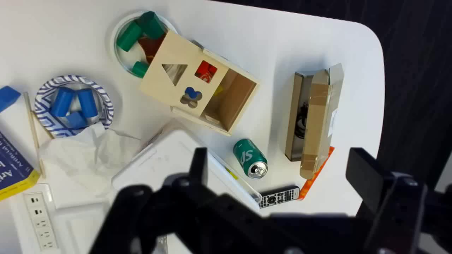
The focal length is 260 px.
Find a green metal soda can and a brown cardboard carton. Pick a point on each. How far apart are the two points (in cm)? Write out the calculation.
Green metal soda can: at (251, 159), depth: about 65.4 cm
Brown cardboard carton: at (317, 85), depth: about 62.0 cm
Gap across the image: about 23.9 cm
Depth gap = 65.4 - 62.0 = 3.4 cm
Distance = sqrt(gap across the image^2 + depth gap^2) = sqrt(23.9^2 + 3.4^2) = 24.1 cm
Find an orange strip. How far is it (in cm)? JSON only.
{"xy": [303, 191], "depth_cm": 89.7}
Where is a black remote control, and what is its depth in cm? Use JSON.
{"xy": [281, 195], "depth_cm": 85.8}
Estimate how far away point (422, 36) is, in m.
1.747
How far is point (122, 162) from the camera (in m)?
0.667
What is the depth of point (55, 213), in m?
0.684
